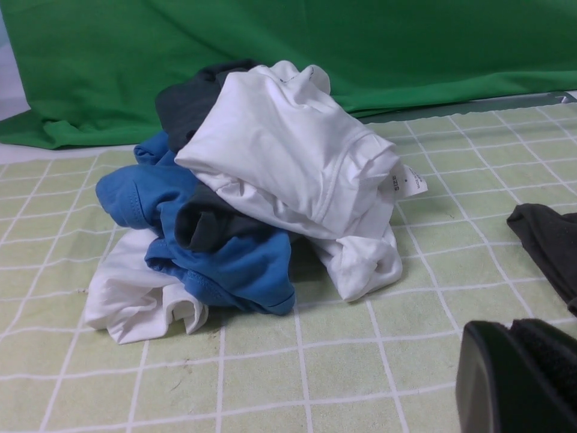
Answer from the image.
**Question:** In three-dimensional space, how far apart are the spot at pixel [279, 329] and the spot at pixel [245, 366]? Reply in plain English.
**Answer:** The real-world distance between the spot at pixel [279, 329] and the spot at pixel [245, 366] is approximately 3.4 cm.

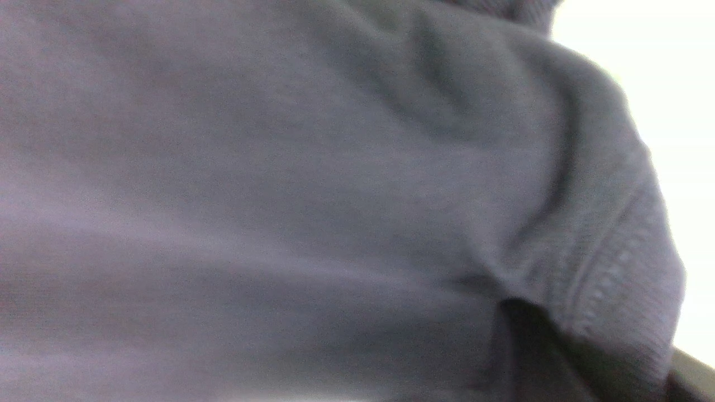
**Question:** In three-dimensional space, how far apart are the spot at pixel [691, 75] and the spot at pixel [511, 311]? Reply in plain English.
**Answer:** The real-world distance between the spot at pixel [691, 75] and the spot at pixel [511, 311] is approximately 7.3 cm.

